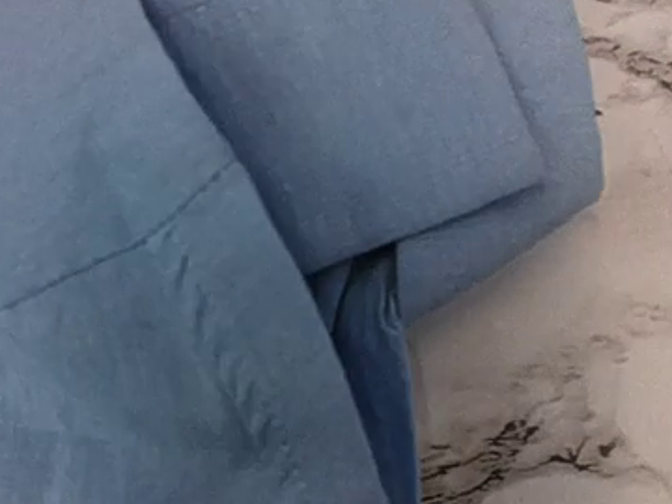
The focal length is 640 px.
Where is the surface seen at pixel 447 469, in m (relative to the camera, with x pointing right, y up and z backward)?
(0.024, -0.044, -0.126)

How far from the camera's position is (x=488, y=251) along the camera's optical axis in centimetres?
11.6

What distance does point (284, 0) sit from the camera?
11.8 centimetres

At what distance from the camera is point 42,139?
0.115 meters

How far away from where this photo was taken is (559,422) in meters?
0.125

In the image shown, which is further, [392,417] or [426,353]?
[426,353]

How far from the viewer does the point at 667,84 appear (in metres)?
0.133

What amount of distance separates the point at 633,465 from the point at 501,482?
0.030 m

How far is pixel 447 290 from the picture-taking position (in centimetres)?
11.6

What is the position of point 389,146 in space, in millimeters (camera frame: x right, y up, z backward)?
(10, 19, -115)

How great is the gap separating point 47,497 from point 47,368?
28 millimetres

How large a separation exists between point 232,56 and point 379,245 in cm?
4.4

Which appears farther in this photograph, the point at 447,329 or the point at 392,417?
the point at 447,329

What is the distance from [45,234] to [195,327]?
0.036 metres

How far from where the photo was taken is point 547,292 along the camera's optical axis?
12.9 cm

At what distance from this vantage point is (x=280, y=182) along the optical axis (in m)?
0.114

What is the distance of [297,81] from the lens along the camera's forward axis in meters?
0.116

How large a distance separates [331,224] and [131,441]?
5.5cm

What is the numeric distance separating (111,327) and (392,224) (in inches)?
2.13

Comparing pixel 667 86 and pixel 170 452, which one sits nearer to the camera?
pixel 170 452

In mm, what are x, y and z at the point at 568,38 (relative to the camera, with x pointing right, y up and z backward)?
(47, 42, -118)
